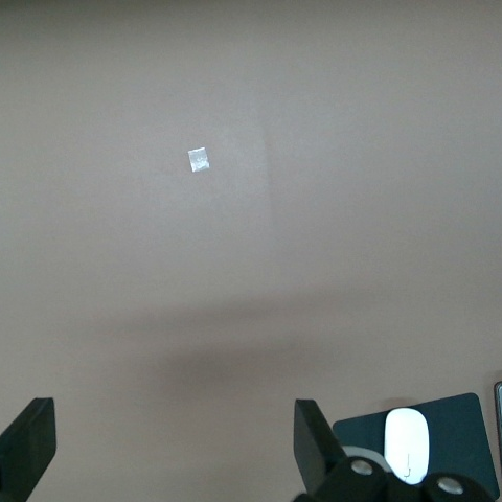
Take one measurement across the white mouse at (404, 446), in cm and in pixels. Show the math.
Actual size ≈ 6.0 cm
Endpoints: (384, 446), (429, 446)
Size in the image = 429 - 384 = 45 px
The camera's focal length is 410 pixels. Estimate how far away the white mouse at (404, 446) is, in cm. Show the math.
Distance = focal length * actual size / size in the image = 410 * 6.0 / 45 = 54.7 cm
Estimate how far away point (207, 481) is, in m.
0.60
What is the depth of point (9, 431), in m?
0.12
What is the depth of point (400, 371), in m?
0.57
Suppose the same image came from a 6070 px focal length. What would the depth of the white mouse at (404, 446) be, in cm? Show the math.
Distance = focal length * actual size / size in the image = 6070 * 6.0 / 45 = 809.3 cm
